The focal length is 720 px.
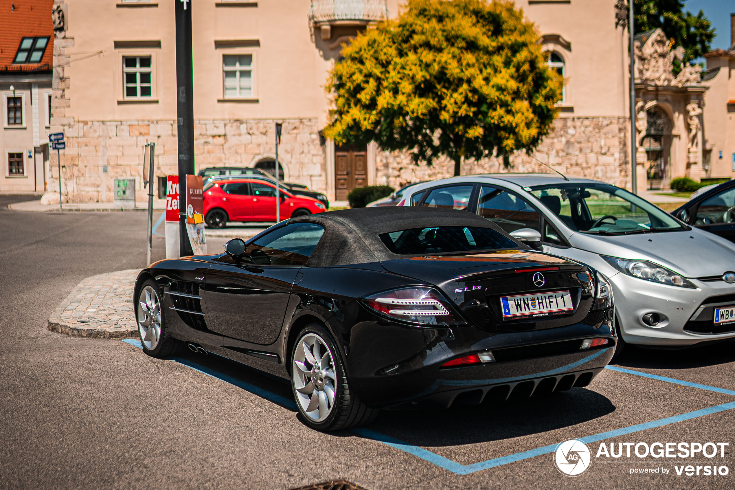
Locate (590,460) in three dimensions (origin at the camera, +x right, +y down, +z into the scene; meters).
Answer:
(1.18, 1.14, 3.79)

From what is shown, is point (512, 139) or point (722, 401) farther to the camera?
point (512, 139)

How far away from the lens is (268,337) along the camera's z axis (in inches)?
190

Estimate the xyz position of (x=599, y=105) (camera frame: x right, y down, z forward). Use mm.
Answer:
(11133, -6690, 34438)

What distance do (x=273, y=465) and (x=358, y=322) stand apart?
2.89 ft

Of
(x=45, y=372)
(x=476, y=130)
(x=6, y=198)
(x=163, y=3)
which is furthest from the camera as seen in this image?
(x=6, y=198)

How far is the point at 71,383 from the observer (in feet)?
17.9

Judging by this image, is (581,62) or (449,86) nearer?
(449,86)

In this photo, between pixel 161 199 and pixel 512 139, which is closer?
pixel 512 139

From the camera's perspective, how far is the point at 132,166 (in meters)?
33.3

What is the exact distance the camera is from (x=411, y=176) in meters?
33.5

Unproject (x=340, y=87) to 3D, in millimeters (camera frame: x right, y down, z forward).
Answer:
(-865, -5097, 23156)

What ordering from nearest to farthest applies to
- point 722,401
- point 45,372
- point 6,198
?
point 722,401 < point 45,372 < point 6,198

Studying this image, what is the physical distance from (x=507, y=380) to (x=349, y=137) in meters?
19.3

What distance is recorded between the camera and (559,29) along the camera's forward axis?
34188 mm

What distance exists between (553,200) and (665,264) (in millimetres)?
1439

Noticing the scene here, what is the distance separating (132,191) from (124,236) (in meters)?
12.9

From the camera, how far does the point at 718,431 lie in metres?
4.22

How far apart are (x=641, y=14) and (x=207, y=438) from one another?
154 feet

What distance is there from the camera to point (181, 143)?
8711mm

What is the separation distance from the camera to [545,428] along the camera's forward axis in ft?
14.2

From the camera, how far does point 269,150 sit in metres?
33.0

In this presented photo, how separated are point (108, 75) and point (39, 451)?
3215cm
